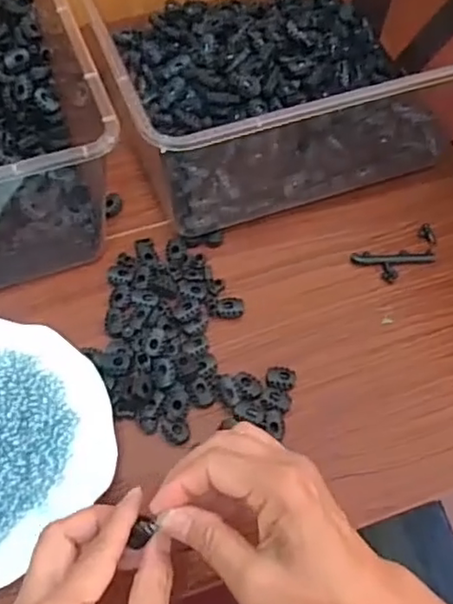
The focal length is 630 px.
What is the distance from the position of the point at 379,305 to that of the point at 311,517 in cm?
23.9

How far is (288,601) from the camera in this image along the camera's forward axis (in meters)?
0.303

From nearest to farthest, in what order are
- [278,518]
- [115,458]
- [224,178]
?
[278,518] < [115,458] < [224,178]

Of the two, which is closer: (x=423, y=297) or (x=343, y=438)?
(x=343, y=438)

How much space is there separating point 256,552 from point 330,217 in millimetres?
325

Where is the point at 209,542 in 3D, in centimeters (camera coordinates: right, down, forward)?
(-0.9, 12.4, 32.5)

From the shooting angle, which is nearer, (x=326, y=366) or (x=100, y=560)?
(x=100, y=560)

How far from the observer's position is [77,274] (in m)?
0.525

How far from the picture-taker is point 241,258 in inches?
20.80

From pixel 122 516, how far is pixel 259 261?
9.99 inches

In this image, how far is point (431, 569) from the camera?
532 mm

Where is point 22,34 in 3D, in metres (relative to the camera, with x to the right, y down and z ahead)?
(-0.174, -0.228, 0.532)

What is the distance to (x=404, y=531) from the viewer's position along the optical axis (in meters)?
0.535

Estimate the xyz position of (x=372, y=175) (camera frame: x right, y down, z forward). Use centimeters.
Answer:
(12.8, -11.1, 56.0)

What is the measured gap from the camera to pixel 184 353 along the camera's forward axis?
1.537ft

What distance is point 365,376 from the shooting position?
0.478 m

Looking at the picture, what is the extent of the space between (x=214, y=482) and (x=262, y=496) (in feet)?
0.091

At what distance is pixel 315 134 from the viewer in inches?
21.05

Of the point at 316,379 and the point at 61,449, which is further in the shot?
the point at 316,379

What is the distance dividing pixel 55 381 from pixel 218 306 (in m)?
0.137

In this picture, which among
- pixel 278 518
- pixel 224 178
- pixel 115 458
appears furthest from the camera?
pixel 224 178

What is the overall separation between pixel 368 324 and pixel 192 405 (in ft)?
0.508

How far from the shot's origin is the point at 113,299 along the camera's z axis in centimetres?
49.4
